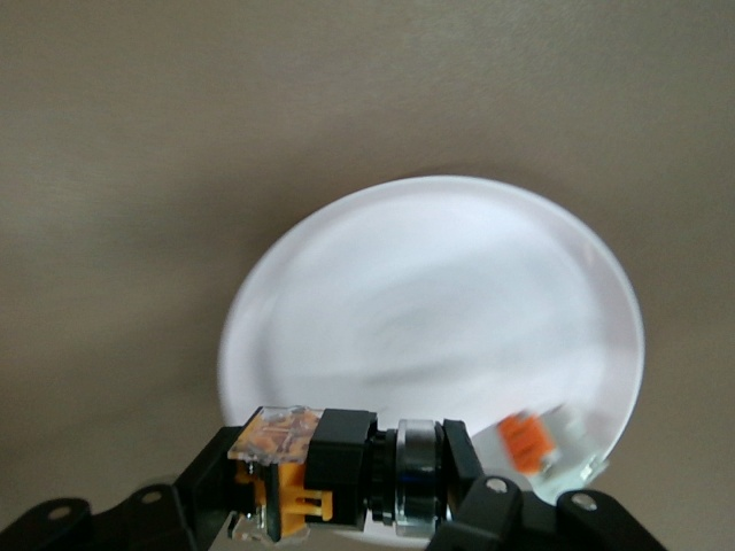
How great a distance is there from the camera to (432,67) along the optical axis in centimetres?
17.3

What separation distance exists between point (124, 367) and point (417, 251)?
155mm

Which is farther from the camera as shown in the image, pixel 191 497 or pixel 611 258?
pixel 611 258

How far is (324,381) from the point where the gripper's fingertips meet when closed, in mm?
52

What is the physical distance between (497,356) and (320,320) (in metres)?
0.09

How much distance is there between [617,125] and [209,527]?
20.4cm

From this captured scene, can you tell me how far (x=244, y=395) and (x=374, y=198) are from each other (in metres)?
0.11

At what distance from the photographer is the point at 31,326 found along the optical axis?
0.21 m

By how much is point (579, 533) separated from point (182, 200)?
0.18 m

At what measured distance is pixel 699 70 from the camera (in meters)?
0.17

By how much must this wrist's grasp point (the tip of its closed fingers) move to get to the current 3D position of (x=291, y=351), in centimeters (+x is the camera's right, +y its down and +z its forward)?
(-2.6, -2.5, 4.4)

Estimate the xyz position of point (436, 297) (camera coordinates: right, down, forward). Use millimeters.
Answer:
(30, 9, 200)

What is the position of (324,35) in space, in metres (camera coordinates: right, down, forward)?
(-0.017, -0.093, 0.169)

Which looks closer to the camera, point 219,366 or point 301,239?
point 301,239

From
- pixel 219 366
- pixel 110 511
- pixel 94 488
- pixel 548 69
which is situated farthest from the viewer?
pixel 94 488

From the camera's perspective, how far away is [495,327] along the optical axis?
0.671ft

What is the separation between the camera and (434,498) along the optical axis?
123 mm

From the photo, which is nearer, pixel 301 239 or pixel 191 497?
pixel 191 497

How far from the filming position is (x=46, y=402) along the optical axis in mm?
225

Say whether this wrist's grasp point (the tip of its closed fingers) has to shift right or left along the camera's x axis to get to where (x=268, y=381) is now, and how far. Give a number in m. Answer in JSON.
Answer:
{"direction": "left", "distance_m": 0.037}

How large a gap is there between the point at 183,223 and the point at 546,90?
0.528 feet

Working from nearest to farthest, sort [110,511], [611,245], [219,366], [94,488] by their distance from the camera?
[110,511], [611,245], [219,366], [94,488]

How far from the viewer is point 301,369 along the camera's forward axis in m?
0.21

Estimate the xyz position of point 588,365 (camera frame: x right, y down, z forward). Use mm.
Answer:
(103, 42, 207)

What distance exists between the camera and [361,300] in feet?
0.66

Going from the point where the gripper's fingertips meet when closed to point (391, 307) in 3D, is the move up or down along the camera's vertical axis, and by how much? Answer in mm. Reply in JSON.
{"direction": "up", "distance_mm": 46}

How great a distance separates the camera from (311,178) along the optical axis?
0.614 feet
